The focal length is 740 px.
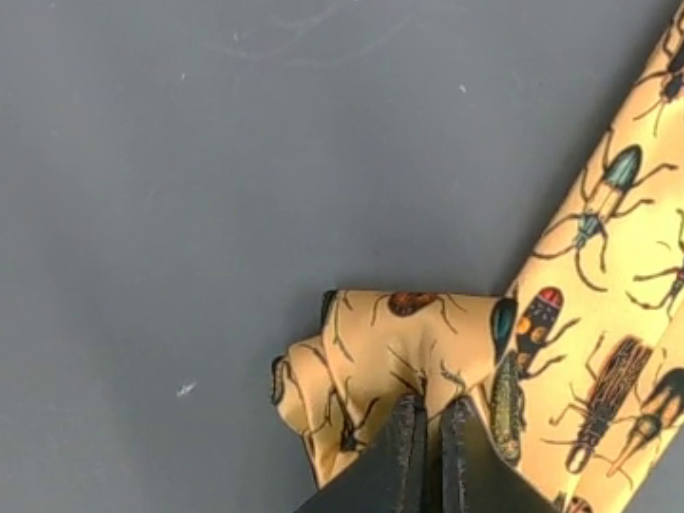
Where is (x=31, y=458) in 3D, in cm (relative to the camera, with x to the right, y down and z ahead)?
(-6.4, 4.2, 15.9)

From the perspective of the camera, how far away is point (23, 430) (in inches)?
6.26

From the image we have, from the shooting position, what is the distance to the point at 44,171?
0.159 meters

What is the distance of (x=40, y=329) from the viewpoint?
15.9cm

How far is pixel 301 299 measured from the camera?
162mm

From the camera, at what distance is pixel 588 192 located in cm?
15.6

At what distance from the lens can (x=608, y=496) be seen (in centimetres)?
15.8

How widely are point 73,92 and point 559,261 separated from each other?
0.347 feet

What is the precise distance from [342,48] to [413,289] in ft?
0.176

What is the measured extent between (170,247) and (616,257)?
95mm

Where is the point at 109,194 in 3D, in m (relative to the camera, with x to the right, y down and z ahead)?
(-0.047, -0.012, 0.160)

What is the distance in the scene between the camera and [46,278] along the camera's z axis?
159 millimetres

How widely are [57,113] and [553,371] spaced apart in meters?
0.115

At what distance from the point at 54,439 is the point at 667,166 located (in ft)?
0.467

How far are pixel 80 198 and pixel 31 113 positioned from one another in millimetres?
19

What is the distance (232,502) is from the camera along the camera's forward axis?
0.161 m

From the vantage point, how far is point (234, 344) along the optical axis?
0.161 metres

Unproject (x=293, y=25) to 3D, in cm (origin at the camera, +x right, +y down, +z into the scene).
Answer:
(-1.0, -4.8, 16.2)
